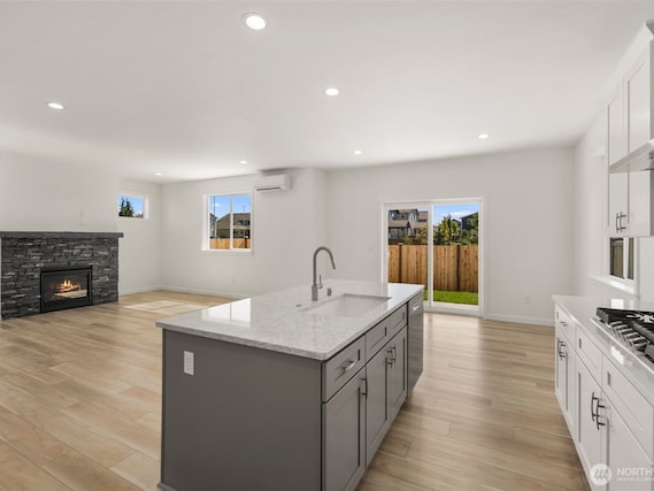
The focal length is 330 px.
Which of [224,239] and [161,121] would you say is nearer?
[161,121]

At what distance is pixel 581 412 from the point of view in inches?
71.0

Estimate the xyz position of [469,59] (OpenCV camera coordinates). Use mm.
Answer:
(1066, -1393, 2497)

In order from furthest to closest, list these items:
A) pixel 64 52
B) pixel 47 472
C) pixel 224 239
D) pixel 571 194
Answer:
pixel 224 239 > pixel 571 194 > pixel 64 52 > pixel 47 472

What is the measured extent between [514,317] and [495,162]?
2.47 m

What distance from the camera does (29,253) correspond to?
5.58m

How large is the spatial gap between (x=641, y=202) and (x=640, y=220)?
0.29 ft

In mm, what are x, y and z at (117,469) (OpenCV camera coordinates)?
(-1212, 1299, 1941)

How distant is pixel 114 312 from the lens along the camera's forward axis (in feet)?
19.2

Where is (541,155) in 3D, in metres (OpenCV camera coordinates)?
(3.24, -1.35, 5.03)

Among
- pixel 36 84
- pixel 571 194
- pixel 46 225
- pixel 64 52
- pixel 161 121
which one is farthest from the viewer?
pixel 46 225

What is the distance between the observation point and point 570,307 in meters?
2.17

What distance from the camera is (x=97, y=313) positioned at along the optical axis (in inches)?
227

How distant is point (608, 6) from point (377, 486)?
3.02m

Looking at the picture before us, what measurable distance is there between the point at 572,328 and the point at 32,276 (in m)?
7.36

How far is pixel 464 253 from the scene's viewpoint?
5706 millimetres

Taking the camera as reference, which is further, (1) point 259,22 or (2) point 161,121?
(2) point 161,121

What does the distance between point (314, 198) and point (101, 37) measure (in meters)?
4.35

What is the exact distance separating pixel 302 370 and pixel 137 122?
12.7ft

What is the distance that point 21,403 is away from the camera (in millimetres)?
2685

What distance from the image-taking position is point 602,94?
121 inches

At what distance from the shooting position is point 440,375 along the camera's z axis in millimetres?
3243

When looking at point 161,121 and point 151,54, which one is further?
point 161,121
